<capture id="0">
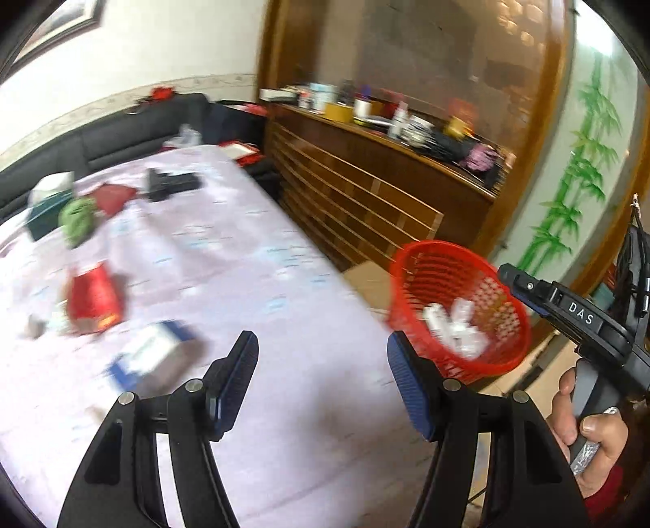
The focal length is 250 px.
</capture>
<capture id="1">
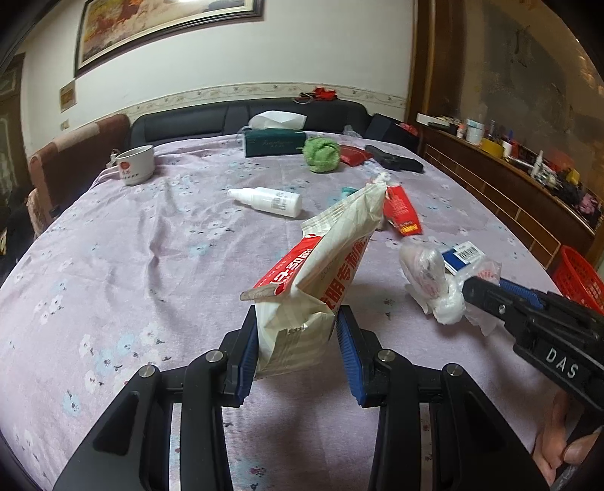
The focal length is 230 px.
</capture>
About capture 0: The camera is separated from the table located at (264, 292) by 10 inches.
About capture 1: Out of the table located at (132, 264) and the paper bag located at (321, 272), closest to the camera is the paper bag.
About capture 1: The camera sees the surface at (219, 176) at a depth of 15 inches.
